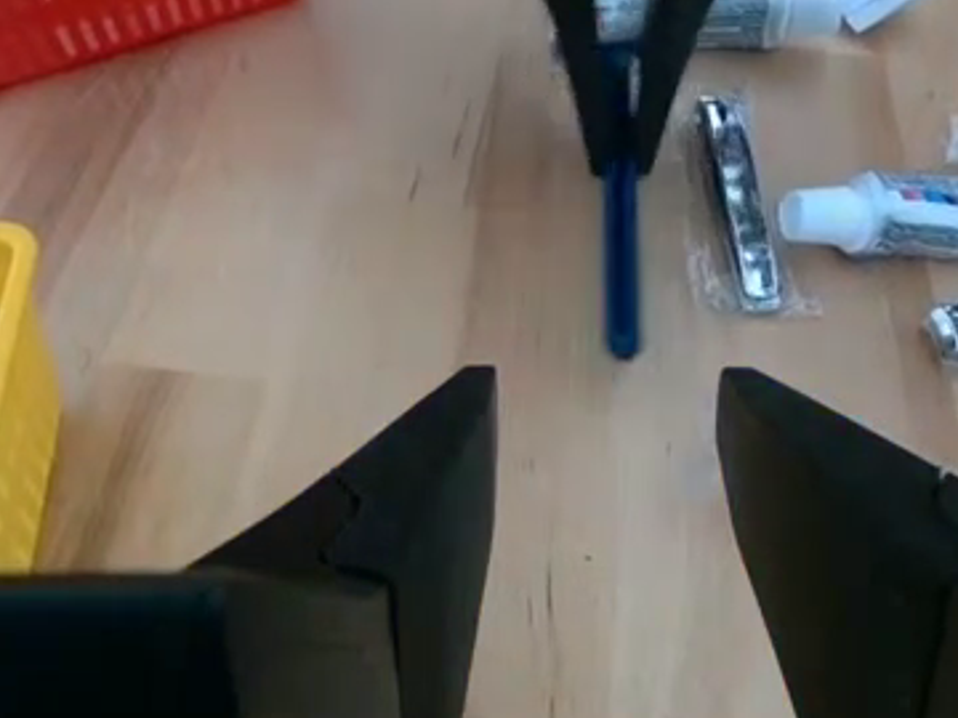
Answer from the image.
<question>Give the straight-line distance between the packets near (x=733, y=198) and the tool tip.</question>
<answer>6.6 in.</answer>
